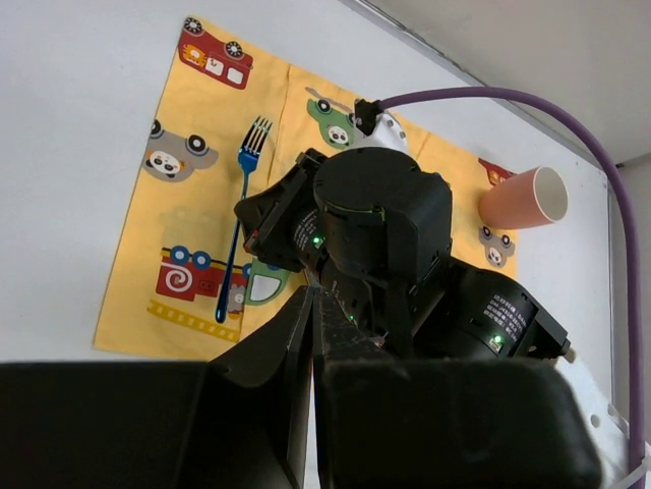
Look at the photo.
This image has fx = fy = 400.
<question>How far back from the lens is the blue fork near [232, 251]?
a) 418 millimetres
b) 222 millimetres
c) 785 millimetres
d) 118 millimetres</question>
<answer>a</answer>
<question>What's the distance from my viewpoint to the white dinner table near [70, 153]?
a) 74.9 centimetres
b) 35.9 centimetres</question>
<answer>b</answer>
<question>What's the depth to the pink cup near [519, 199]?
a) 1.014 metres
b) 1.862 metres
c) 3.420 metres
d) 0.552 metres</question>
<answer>d</answer>
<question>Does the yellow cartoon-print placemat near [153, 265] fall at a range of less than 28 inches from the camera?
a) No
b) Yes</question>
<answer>b</answer>
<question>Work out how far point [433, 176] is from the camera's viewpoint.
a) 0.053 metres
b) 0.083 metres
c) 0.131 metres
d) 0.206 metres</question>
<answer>d</answer>
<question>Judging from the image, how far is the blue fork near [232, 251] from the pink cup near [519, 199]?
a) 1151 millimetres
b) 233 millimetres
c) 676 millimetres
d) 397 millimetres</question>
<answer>d</answer>
